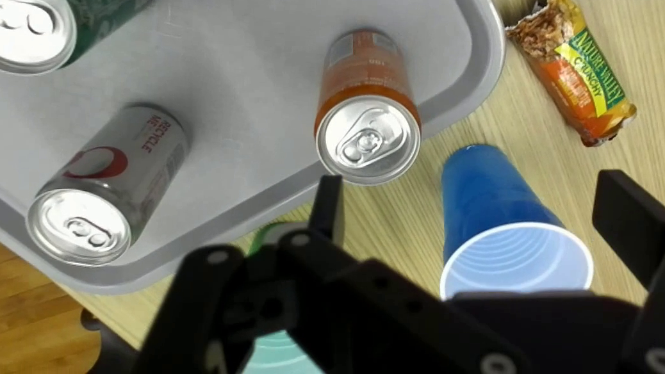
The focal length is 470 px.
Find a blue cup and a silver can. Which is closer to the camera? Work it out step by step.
Blue cup: at (489, 202), depth ~ 29.6 cm
Silver can: at (111, 182), depth ~ 25.9 cm
Comparison: 25.9 < 29.6
Closer to the camera: silver can
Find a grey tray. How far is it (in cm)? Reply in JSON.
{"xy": [243, 41], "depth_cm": 31.7}
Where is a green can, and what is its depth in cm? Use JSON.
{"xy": [51, 3], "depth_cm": 19.9}
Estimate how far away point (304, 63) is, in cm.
32.7
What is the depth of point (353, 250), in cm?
42.0
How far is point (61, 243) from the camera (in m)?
0.262
